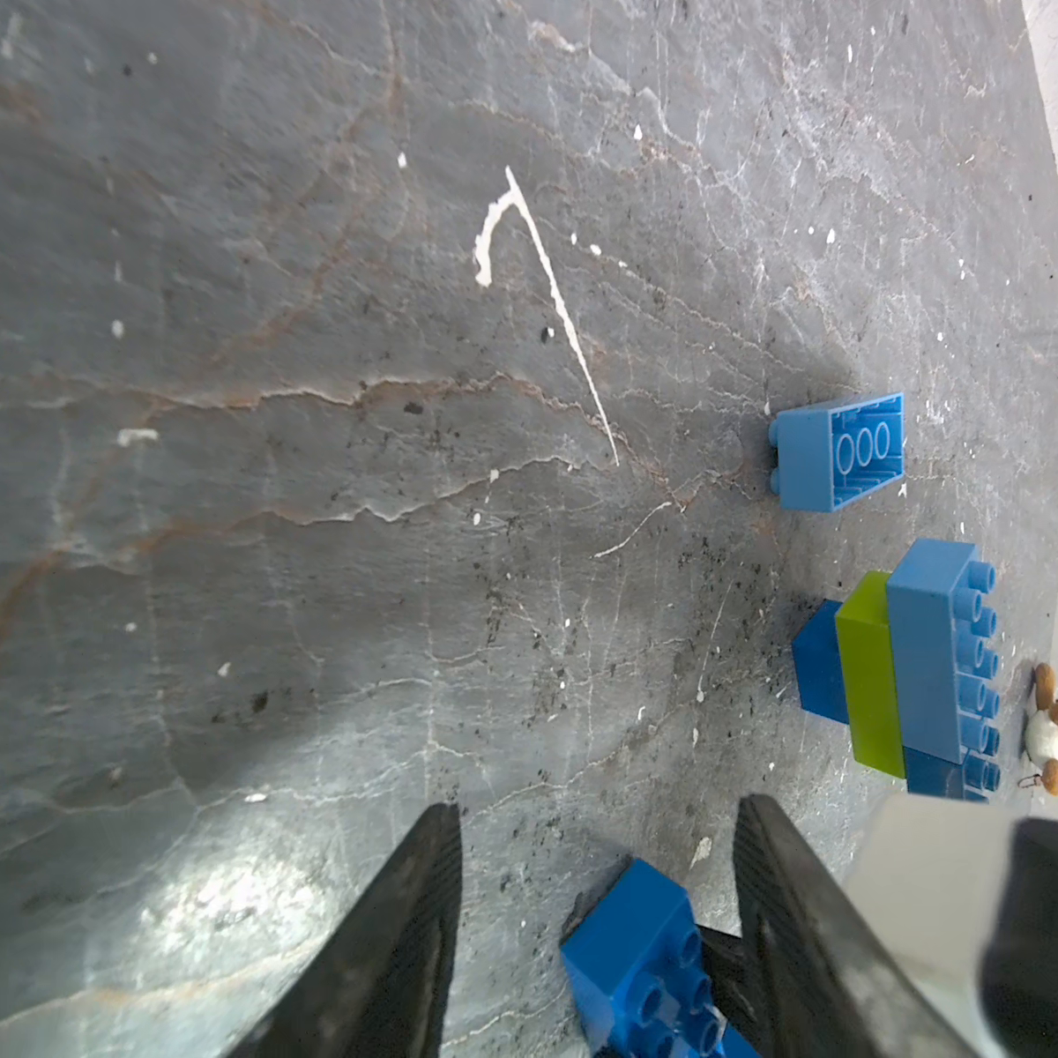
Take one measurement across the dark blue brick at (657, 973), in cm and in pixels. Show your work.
True size: about 3.6 cm
Edges: (577, 1009), (703, 954)
Size in pixels = sqrt((703 - 577)^2 + (1009 - 954)^2) = 137 px
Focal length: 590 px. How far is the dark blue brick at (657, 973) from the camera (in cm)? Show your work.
Depth = focal length * true size / size in pixels = 590 * 3.6 / 137 = 15.5 cm
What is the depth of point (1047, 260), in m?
0.511
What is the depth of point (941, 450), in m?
0.342
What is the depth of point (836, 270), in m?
0.238
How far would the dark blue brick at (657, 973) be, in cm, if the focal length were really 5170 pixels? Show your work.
Depth = focal length * true size / size in pixels = 5170 * 3.6 / 137 = 135.9 cm
